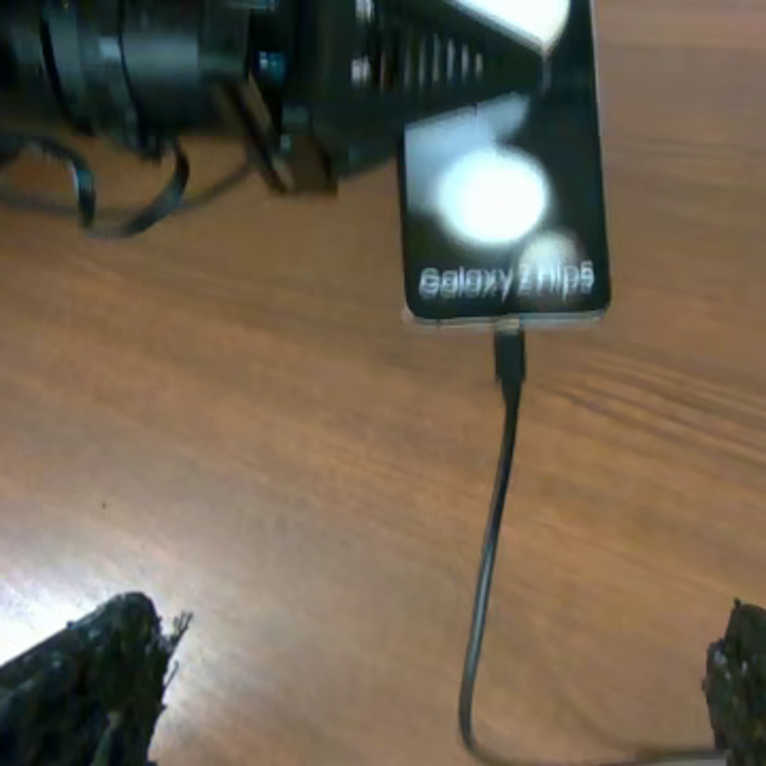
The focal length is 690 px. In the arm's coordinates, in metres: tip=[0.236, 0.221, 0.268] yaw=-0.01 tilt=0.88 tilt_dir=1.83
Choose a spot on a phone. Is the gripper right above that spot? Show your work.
Phone: at (501, 160)
Spot straight below the gripper: (622, 668)
Error right in the picture ≈ -0.012 m
Error up in the picture ≈ 0.165 m
Picture right, in the arm's axes = (cos(yaw), sin(yaw)) = (cos(-0.01), sin(-0.01)) = (1.000, -0.010)
Picture up, in the arm's axes = (-sin(yaw), cos(yaw)) = (0.010, 1.000)
Move = error right × picture right + error up × picture up = -0.012 × (1.000, -0.010) + 0.165 × (0.010, 1.000) = (-0.010, 0.165) m
Goal = tip + move = (0.236, 0.221) + (-0.010, 0.165) = (0.226, 0.386) m
Length of the move = √((-0.010)² + 0.165²) = 0.165 m
Lined up (within 0.02 m)? 0.165 ≥ 0.02, so no
